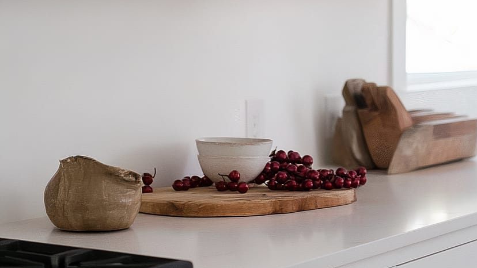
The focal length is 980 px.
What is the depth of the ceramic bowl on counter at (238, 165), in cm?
200.4
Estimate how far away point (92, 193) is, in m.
1.631
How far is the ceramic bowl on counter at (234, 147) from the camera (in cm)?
199.9
